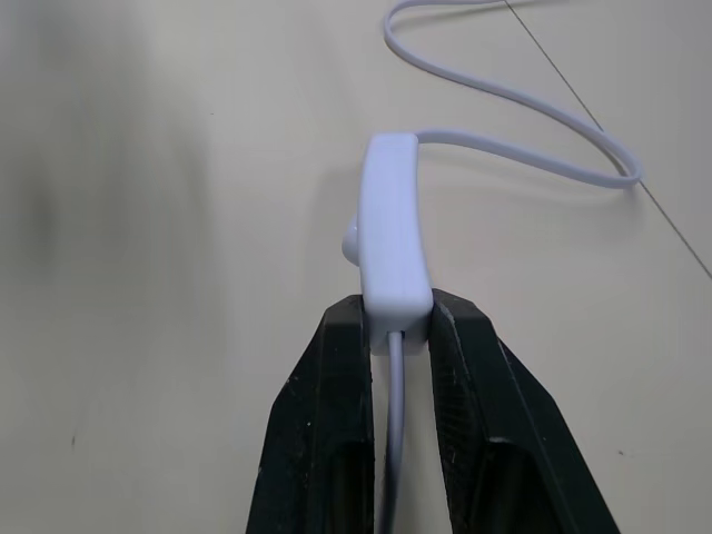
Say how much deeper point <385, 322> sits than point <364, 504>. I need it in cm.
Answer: 2.4 cm.
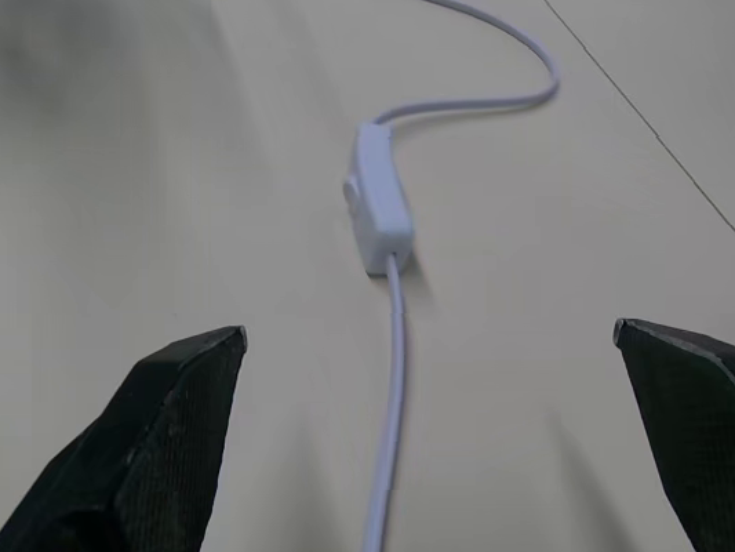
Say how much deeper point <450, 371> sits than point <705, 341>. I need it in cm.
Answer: 10.1 cm.
